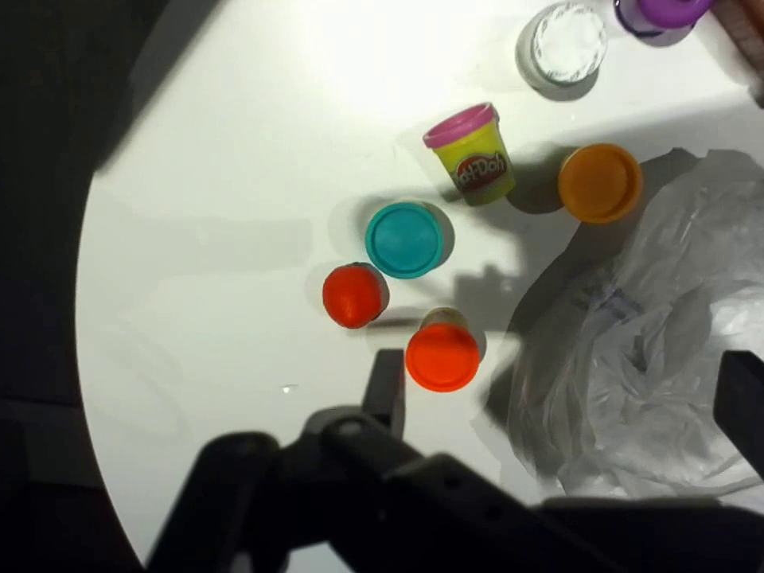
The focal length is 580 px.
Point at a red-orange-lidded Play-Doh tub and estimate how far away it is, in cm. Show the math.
Pixel: (442, 358)
Endpoints: (415, 333), (476, 373)
Size in the image = sqrt((476 - 415)^2 + (373 - 333)^2) = 73 px
Real size ≈ 4.7 cm
Depth = focal length * real size / size in the image = 580 * 4.7 / 73 = 37.3 cm
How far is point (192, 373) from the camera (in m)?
0.478
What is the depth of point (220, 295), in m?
0.455
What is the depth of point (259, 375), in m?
0.476
